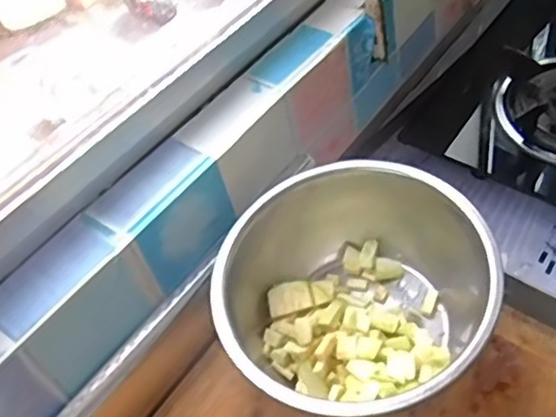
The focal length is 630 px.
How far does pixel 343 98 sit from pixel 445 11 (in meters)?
0.241

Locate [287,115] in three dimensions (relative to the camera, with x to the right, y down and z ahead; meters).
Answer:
(0.011, -0.095, 0.641)

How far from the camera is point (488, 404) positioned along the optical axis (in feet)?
1.823

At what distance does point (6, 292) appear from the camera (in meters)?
0.518

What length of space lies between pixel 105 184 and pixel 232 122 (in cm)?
12.3

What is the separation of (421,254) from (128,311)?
28.9cm

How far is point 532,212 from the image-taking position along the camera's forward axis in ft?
2.570

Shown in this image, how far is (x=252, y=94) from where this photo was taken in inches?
24.38

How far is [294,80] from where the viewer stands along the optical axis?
0.628m

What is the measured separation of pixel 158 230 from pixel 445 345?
27.8 cm

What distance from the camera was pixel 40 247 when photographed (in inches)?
21.25

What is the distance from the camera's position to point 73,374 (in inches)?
21.46

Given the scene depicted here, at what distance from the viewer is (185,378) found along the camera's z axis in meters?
0.624

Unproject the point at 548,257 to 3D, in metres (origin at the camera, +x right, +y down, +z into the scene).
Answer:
(0.337, 0.062, 0.764)

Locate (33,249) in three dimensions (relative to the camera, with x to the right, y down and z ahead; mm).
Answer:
(-186, 28, 537)

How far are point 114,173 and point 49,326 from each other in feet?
0.449

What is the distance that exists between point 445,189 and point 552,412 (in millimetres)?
210

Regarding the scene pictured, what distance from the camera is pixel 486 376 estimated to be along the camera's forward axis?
572 mm
